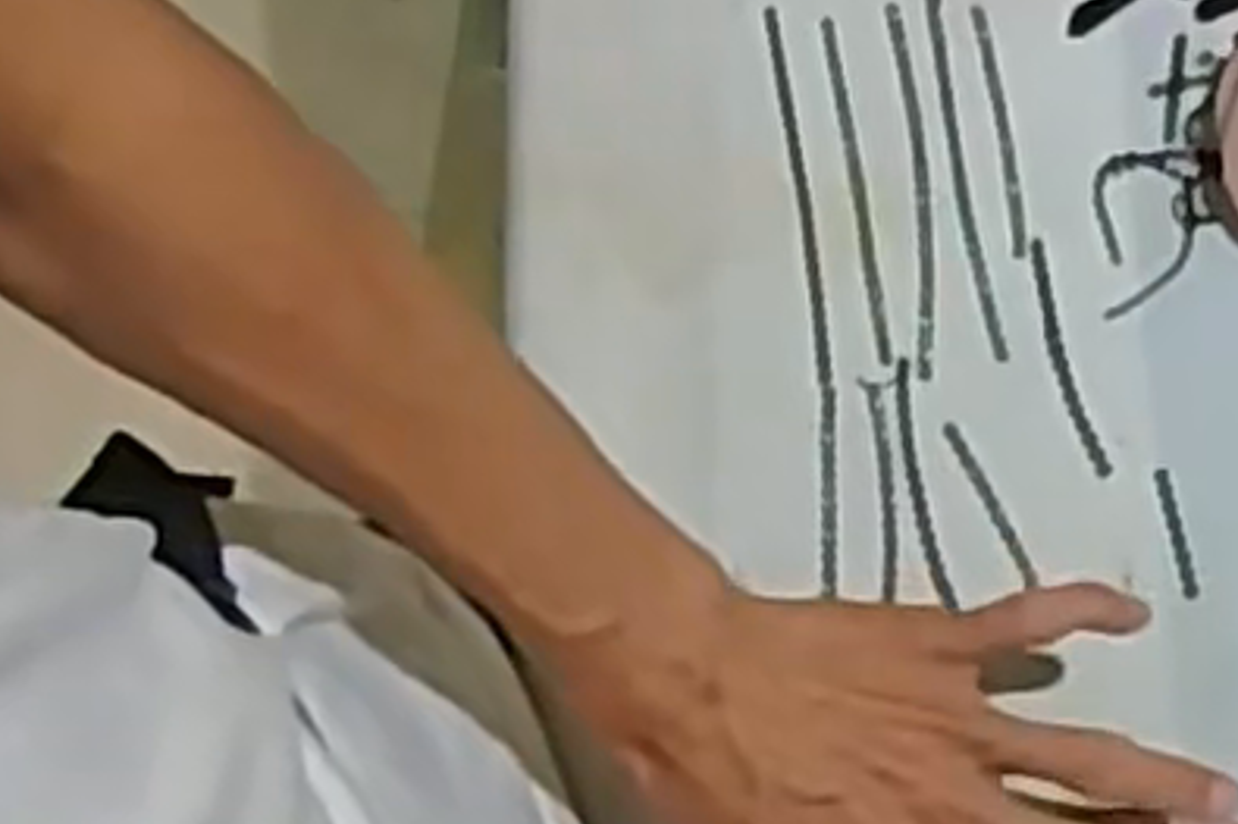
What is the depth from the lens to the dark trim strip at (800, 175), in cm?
71.3
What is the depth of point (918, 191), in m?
0.72
